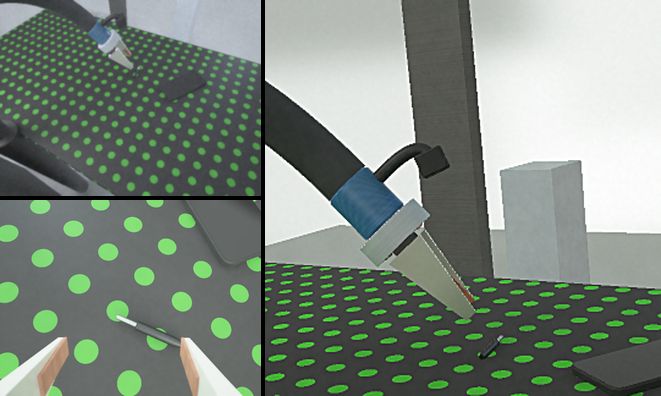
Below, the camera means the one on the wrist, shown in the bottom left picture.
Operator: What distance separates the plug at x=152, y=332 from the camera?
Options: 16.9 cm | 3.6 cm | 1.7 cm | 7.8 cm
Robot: 16.9 cm
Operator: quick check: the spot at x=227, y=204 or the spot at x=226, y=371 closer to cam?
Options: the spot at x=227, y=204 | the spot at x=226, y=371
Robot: the spot at x=226, y=371
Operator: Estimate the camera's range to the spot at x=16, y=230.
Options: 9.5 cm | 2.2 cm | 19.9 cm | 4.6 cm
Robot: 19.9 cm
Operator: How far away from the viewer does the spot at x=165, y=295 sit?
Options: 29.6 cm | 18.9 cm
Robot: 18.9 cm
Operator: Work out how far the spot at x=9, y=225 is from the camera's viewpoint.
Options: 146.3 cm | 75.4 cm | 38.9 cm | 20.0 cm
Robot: 20.0 cm
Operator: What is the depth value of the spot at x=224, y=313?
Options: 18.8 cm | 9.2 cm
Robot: 18.8 cm
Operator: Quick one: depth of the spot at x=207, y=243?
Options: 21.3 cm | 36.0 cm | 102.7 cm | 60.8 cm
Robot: 21.3 cm
